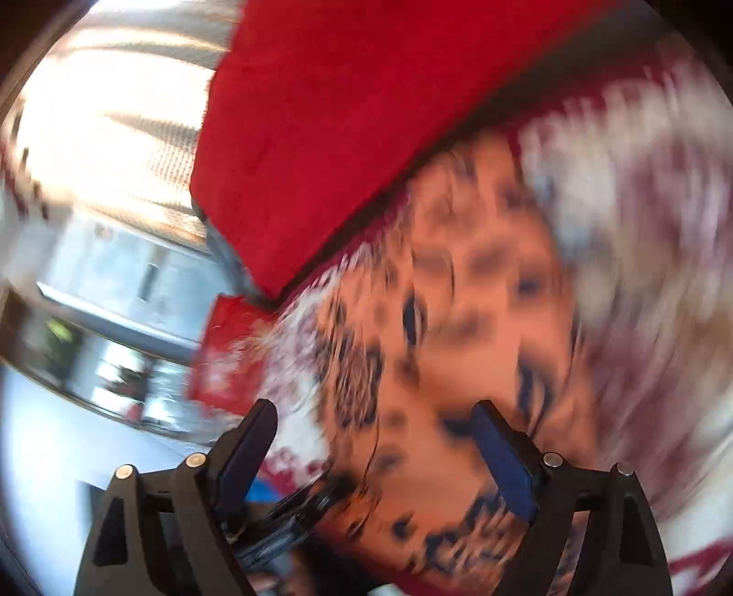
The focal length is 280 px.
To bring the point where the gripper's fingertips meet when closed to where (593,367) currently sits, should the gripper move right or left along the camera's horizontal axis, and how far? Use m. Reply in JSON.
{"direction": "right", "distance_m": 0.119}

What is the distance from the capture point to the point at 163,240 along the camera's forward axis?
987 mm

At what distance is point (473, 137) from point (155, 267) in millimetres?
1309

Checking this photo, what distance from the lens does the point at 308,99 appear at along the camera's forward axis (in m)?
0.369

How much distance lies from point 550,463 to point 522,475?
10 mm

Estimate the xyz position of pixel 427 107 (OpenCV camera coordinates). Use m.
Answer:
(0.084, -0.310, 0.319)

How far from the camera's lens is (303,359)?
48.1cm

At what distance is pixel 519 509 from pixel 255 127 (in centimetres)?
64.9

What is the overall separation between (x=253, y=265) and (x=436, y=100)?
0.638 meters

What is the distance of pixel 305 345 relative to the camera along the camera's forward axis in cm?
49.7

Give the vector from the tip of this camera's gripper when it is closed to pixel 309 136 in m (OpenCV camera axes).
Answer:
(-0.109, -0.367, 0.294)

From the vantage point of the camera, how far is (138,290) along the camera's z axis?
0.965m

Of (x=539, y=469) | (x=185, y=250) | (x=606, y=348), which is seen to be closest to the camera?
(x=539, y=469)

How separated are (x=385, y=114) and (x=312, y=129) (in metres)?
0.142

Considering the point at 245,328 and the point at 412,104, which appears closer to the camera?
the point at 412,104

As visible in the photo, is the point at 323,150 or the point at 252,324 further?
the point at 252,324

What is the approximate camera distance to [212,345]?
2.068 ft

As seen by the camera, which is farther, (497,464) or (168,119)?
(168,119)

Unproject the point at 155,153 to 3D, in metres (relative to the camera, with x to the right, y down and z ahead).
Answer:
(-0.760, -0.589, 0.646)

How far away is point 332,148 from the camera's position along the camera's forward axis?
0.428 meters

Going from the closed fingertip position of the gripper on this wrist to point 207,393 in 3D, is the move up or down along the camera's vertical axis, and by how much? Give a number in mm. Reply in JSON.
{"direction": "down", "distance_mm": 149}

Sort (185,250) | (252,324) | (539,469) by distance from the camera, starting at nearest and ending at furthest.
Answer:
(539,469)
(252,324)
(185,250)

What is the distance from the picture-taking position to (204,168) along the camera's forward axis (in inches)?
22.93

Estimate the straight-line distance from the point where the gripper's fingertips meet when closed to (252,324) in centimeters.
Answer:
63.4

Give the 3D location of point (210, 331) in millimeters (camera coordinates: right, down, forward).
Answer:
(-402, 29, 632)

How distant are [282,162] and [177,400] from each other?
148.4 cm

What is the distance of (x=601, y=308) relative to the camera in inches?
4.72
